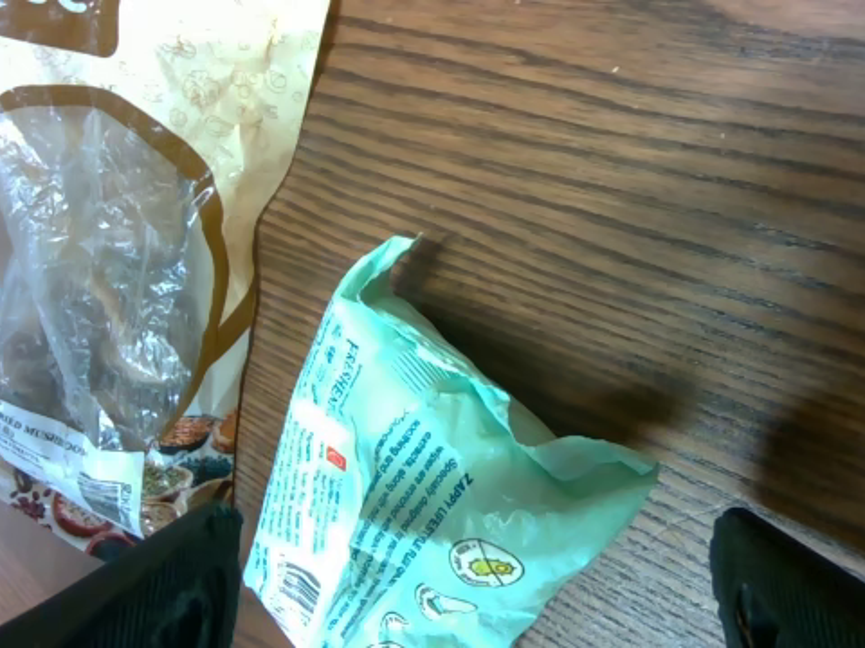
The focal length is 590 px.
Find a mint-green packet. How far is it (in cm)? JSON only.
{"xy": [440, 504], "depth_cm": 9.3}
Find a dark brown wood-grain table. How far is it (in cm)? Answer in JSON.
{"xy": [730, 215], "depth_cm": 10.1}
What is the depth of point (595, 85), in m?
0.110
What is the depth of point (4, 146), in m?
0.147
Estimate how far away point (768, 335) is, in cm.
10.1
